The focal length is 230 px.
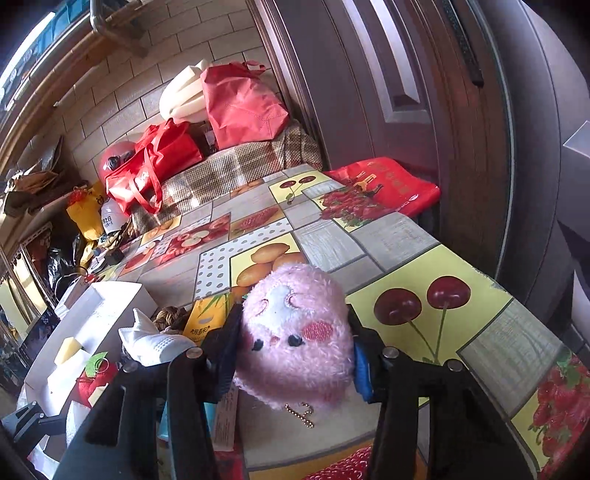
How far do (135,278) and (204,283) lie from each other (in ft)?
0.75

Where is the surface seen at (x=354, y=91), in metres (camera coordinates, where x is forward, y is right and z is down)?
(0.616, 0.213, -0.543)

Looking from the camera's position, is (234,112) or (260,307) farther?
(234,112)

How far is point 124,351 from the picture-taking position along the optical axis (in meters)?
0.18

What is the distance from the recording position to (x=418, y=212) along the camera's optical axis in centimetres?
48.9

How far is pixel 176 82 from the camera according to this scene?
0.58 metres

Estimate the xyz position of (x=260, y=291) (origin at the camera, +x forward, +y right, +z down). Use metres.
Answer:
(0.111, -0.016, 0.020)

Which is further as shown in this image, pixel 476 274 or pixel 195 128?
pixel 195 128

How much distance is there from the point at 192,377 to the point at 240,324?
0.137 feet

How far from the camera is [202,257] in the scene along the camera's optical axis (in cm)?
36.4

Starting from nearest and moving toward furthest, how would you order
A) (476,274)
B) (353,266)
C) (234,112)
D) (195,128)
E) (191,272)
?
(476,274), (353,266), (191,272), (234,112), (195,128)

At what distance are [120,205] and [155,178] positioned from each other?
23.5 cm

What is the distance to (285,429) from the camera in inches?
4.56

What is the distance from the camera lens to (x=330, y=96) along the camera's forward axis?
0.62 m

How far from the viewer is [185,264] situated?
366 millimetres

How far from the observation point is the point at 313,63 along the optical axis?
21.94 inches

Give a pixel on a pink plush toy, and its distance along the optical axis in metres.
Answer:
[295,332], 0.090 metres

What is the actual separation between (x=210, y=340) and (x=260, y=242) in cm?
25.9
